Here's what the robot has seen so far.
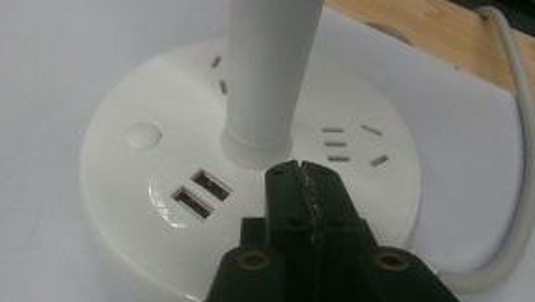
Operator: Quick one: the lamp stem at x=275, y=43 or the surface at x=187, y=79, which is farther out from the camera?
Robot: surface at x=187, y=79
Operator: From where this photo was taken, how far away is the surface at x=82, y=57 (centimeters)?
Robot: 19.7
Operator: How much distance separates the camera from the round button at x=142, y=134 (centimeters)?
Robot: 13.5
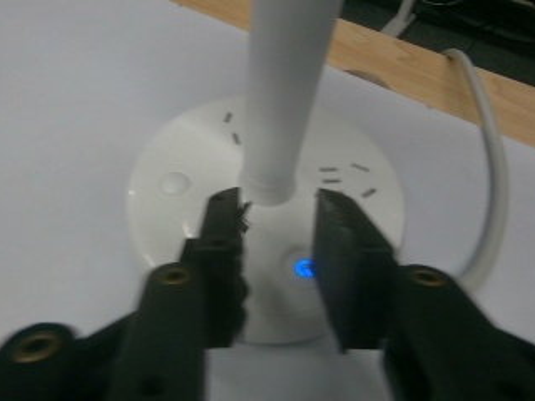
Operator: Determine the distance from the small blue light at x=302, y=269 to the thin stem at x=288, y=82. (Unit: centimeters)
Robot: 6.5
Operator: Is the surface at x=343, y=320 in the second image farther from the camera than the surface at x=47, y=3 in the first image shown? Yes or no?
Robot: no
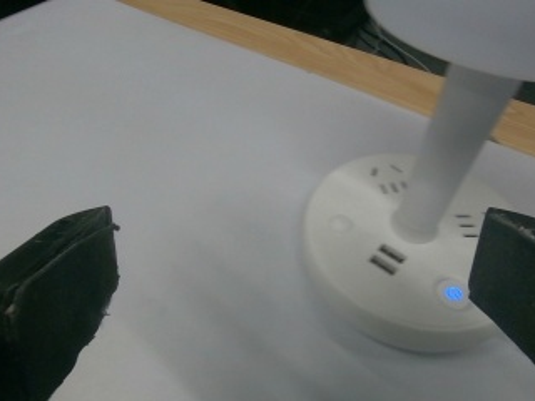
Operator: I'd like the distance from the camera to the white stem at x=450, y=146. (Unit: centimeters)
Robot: 14.4
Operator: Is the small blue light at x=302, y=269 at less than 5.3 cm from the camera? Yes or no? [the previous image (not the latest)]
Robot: no
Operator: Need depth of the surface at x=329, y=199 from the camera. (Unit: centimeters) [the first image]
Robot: 8.9
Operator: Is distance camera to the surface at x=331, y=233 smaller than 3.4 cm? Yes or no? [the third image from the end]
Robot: no
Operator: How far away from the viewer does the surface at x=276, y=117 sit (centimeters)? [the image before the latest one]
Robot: 11.2
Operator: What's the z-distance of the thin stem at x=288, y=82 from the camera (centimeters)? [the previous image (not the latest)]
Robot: 10.1
